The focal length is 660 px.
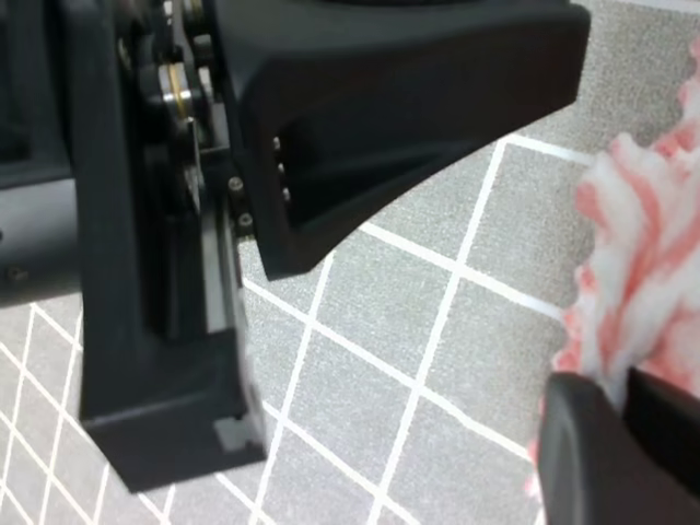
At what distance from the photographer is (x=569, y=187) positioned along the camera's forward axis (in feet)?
0.561

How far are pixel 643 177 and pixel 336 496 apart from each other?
0.142 meters

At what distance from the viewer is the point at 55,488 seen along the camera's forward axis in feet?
1.171

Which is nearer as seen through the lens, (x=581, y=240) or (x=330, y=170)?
(x=330, y=170)

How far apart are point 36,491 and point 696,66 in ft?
1.216

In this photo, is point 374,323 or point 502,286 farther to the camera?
point 374,323

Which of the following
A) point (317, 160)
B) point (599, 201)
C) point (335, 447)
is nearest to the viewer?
point (317, 160)

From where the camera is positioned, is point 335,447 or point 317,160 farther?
point 335,447

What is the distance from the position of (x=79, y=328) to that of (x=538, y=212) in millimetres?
248

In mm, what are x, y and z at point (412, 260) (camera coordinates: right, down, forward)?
(23, -6, 204)

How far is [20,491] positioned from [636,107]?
37.6 cm

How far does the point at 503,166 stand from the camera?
184mm

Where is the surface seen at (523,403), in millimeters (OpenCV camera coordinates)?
(50, 33, 180)

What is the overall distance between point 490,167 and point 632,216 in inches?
1.98

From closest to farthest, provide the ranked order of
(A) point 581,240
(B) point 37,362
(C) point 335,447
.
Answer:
1. (A) point 581,240
2. (C) point 335,447
3. (B) point 37,362

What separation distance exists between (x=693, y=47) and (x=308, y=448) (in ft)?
0.546

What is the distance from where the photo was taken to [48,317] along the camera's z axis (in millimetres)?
358

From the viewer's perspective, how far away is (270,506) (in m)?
0.248

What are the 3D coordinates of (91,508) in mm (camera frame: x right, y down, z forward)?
(-123, 112, 333)

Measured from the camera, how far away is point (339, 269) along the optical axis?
0.734ft

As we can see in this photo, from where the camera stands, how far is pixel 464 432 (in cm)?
19.3

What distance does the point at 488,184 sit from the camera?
18.7 cm

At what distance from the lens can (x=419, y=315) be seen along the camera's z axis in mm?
203
